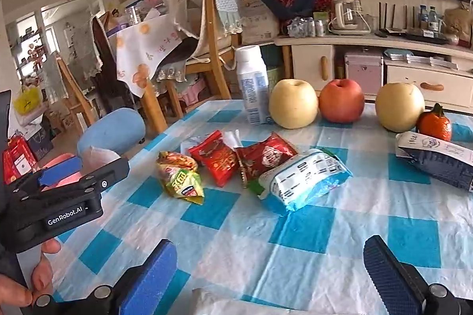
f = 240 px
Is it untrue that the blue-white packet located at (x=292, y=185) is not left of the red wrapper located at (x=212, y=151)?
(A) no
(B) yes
A
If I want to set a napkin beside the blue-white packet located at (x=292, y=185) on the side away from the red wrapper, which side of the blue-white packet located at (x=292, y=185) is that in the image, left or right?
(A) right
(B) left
A
